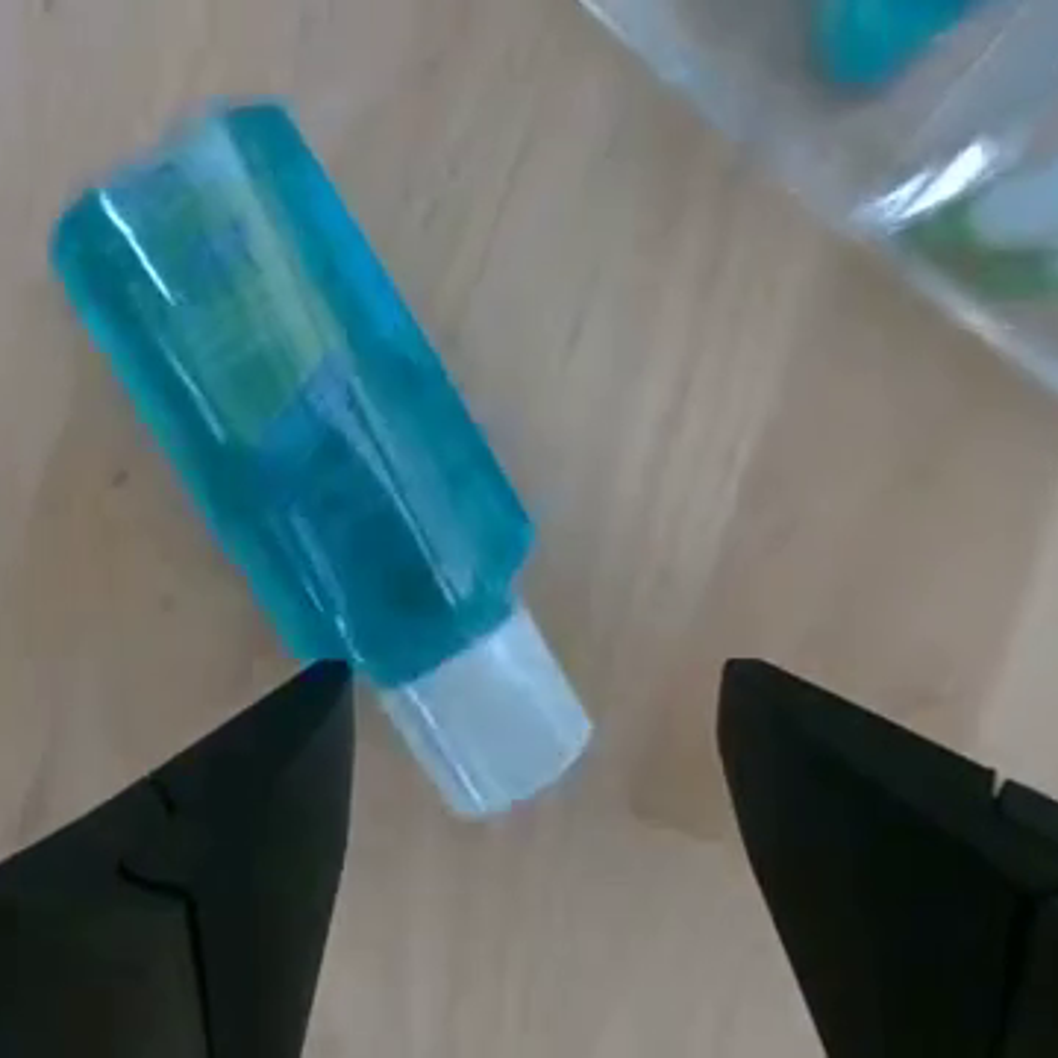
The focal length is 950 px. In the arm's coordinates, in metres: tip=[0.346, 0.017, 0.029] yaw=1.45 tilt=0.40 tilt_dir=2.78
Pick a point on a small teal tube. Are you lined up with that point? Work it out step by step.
Small teal tube: pixel (295, 574)
Going straight down, the gripper lands at: (510, 677)
Error right in the picture: about -0.028 m
Error up in the picture: about 0.014 m
Picture right, in the arm's axes = (cos(yaw), sin(yaw)) = (cos(1.45), sin(1.45)) = (0.121, 0.993)
Picture up, in the arm's axes = (-sin(yaw), cos(yaw)) = (-0.993, 0.121)
Move = error right * picture right + error up * picture up = -0.028 * (0.121, 0.993) + 0.014 * (-0.993, 0.121) = (-0.017, -0.026) m
Goal = tip + move = (0.346, 0.017) + (-0.017, -0.026) = (0.329, -0.009) m
Length of the move = sqrt((-0.017)^2 + (-0.026)^2) = 0.031 m
Lined up (within 0.02 m)? 0.031 >= 0.02, so no
